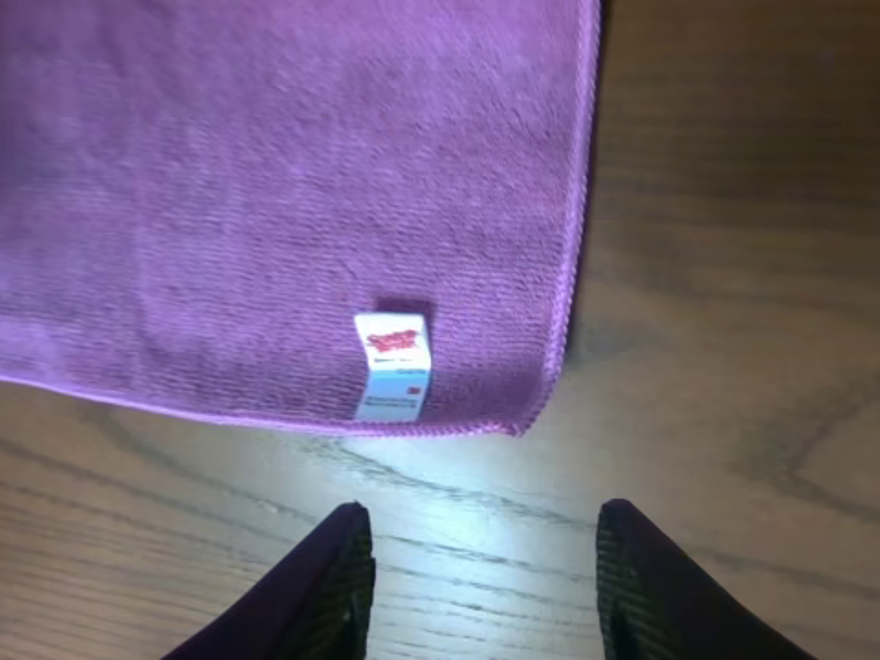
Q: Measured directly from the gripper's fingertips, is the white tag at most 20 cm away? True or false?
A: True.
Q: In the photo, is the cloth at [208, 175] further right or further left than the white tag?
A: left
Q: In the image, should the white tag move up or down to reach the cloth at [208, 175]?
A: up
